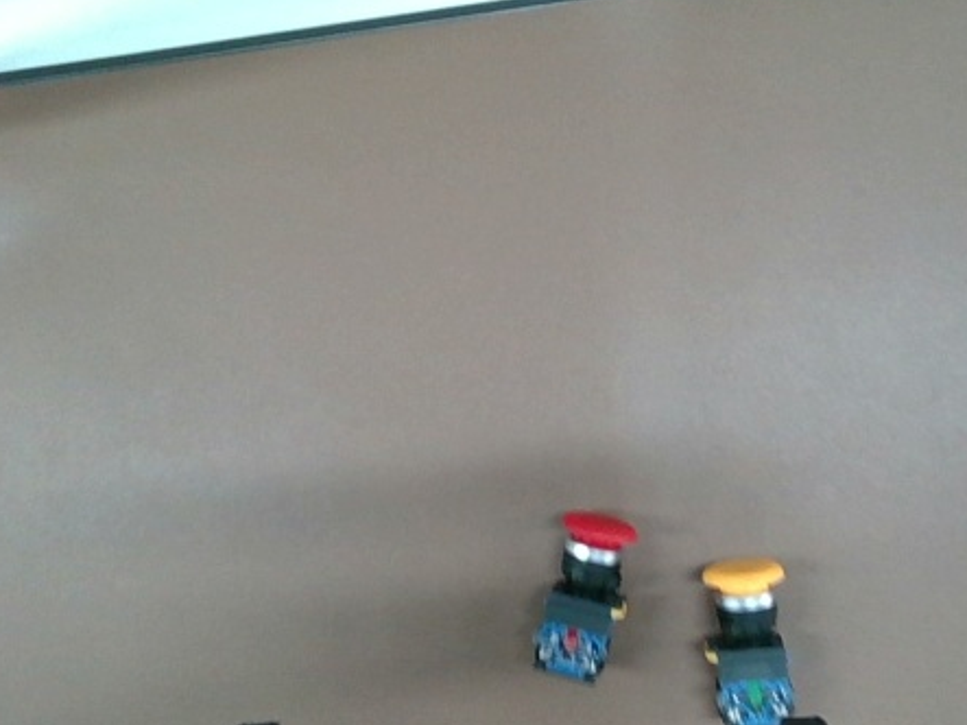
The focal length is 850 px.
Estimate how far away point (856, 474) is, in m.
0.419
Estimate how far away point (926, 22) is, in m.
0.414
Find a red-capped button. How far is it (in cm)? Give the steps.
Pixel: (599, 531)
Opposite edges: (565, 525), (636, 536)
Span in the image = sqrt((636 - 565)**2 + (536 - 525)**2) = 72 px
Real span ~ 3.5 cm
Depth = focal length * real span / span in the image = 850 * 3.5 / 72 = 41.3 cm
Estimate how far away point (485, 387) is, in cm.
44.4
